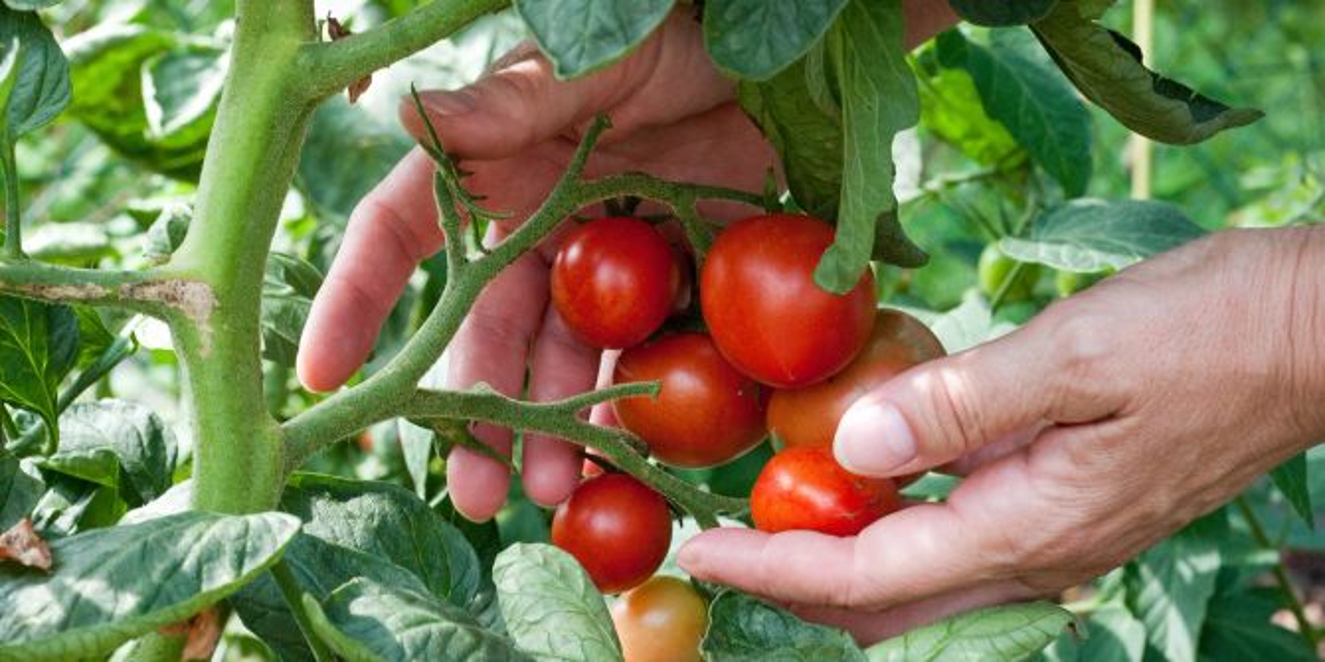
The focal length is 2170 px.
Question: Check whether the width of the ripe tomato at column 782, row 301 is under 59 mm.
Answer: yes

